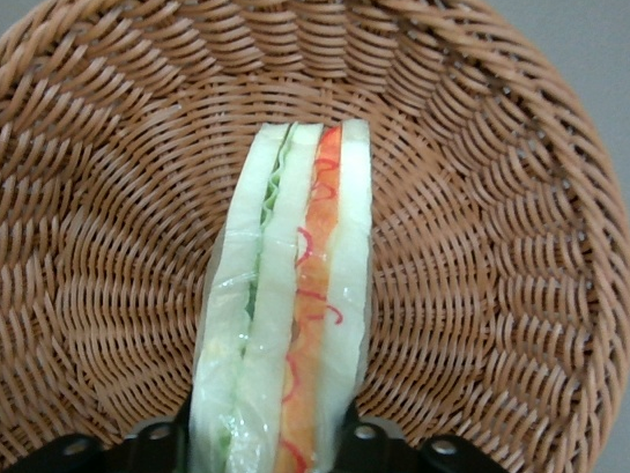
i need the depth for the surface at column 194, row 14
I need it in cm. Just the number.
17.5
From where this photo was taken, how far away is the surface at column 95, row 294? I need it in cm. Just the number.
22.3
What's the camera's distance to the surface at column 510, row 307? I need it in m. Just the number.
0.208
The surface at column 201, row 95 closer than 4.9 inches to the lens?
no
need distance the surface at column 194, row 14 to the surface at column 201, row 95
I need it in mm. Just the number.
40
